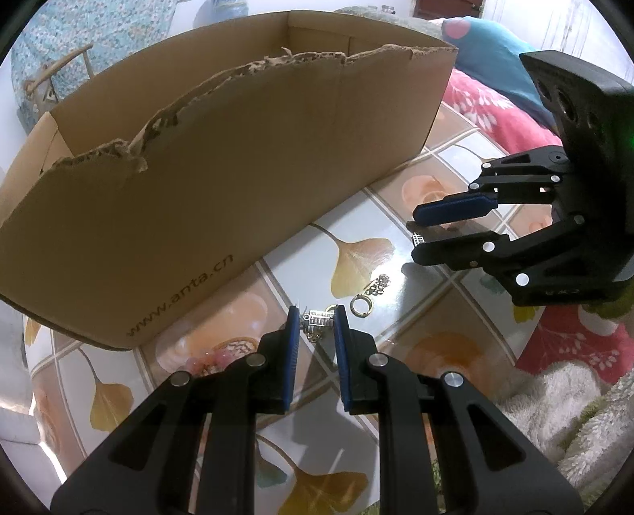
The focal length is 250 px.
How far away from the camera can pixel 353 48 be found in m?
0.18

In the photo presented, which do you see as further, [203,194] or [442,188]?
[442,188]

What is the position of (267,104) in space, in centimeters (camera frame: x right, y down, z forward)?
(-1.6, -5.0, 6.9)

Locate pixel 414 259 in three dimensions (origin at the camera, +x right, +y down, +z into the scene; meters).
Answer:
(0.060, 0.001, 0.143)

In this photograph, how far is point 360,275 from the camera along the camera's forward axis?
0.14 m

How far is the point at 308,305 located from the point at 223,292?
50 millimetres

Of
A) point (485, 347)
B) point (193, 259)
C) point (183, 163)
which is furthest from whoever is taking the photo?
point (485, 347)

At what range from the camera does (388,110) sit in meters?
0.12

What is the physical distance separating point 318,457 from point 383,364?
71mm

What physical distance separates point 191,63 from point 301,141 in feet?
0.71

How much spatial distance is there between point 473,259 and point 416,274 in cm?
4.0

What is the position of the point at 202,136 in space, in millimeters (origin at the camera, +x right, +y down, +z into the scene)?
(-34, -36, 62)

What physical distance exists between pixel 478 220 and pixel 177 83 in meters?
0.32

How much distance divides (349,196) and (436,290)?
3.44 inches

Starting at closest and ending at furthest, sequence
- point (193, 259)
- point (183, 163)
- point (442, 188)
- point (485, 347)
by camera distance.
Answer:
point (183, 163)
point (193, 259)
point (485, 347)
point (442, 188)

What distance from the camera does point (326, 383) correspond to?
115 mm

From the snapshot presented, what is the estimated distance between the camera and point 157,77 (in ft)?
0.52

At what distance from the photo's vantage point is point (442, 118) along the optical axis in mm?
232

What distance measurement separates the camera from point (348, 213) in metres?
0.17

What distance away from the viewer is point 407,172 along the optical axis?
0.633ft

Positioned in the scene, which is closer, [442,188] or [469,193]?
[469,193]

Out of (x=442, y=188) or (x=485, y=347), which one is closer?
(x=485, y=347)

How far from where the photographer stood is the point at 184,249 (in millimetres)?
92
